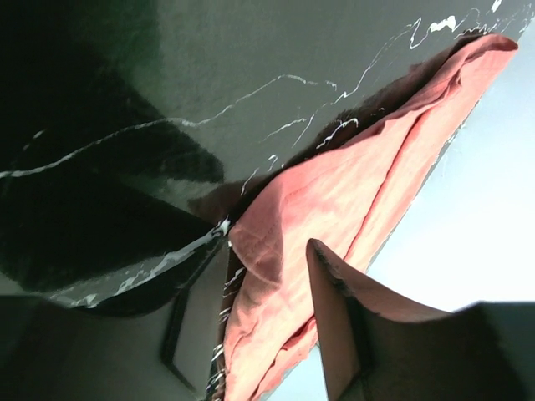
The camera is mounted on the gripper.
**Question:** how far the coral cloth at pixel x=344, y=198 from gripper fingers
a: 11.1 cm
b: 5.1 cm
**Answer:** a

